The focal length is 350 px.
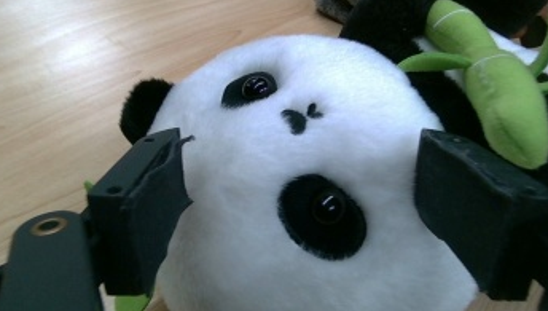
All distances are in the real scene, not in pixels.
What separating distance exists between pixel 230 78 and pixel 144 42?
17.0 centimetres

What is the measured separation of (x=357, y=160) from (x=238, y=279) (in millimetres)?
53

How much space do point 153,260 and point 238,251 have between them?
35 millimetres

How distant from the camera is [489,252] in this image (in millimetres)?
68

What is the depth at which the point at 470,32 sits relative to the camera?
5.31 inches

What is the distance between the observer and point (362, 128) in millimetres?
110

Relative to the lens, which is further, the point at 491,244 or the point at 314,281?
the point at 314,281

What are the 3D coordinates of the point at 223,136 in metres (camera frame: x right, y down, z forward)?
(-0.017, -0.007, 0.117)

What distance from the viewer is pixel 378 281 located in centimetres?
10.8

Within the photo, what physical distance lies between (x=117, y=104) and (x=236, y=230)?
0.158 m

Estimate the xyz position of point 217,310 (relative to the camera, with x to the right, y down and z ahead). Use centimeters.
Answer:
(-1.8, 5.0, 11.2)

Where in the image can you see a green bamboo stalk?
(504, 88)

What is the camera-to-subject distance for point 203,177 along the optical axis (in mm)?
115

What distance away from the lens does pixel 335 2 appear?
12.75 inches

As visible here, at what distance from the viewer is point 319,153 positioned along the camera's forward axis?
0.361 feet

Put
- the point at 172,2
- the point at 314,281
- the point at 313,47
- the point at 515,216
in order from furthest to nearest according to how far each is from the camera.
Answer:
the point at 172,2
the point at 313,47
the point at 314,281
the point at 515,216

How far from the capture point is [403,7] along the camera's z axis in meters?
0.150

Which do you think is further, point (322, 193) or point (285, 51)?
point (285, 51)
